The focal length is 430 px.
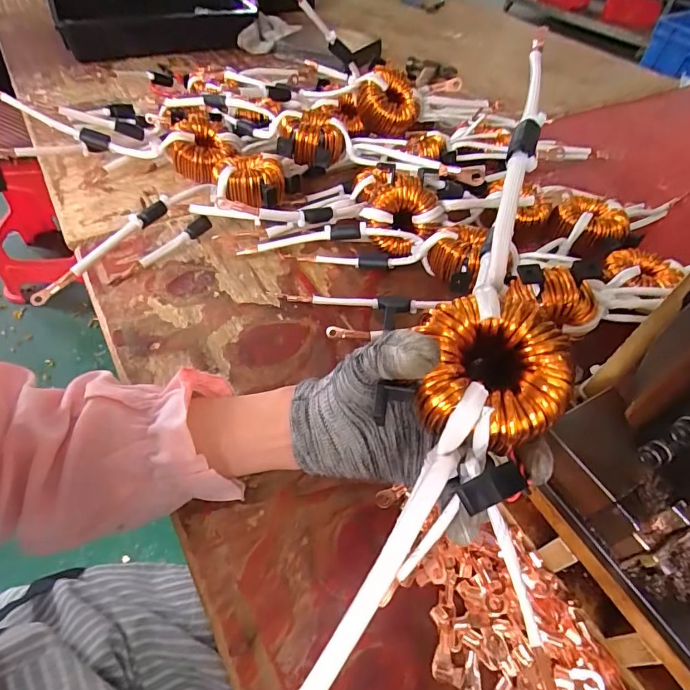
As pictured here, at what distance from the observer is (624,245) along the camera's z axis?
454 millimetres

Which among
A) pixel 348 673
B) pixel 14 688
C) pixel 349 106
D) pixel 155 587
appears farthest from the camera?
pixel 349 106

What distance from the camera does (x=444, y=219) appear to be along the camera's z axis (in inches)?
17.54

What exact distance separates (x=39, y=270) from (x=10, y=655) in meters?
1.193

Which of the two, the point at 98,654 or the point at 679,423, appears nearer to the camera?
the point at 679,423

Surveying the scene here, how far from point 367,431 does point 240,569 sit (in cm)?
12.5

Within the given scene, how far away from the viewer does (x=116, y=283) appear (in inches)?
16.43

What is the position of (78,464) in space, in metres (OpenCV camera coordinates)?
(-0.158, 0.071, 0.251)

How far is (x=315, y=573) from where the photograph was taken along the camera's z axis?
272 mm

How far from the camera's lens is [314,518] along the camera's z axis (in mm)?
294

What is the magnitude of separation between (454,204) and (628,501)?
12.50 inches

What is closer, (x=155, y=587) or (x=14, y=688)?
(x=14, y=688)

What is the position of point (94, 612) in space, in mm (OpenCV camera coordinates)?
(-192, 205, 325)

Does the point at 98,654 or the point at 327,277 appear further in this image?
the point at 327,277

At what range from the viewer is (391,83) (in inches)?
19.87

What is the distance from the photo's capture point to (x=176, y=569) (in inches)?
15.20

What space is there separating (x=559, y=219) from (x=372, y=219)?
22.1cm

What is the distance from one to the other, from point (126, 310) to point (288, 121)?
276 mm

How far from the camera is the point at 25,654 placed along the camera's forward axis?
283 mm

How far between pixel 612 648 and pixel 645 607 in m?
0.048

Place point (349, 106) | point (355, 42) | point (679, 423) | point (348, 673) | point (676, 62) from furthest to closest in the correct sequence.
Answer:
point (676, 62) > point (355, 42) > point (349, 106) > point (348, 673) > point (679, 423)

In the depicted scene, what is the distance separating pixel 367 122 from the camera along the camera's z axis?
0.515 metres

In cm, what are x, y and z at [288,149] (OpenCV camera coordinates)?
(-6.5, -22.3, 48.5)
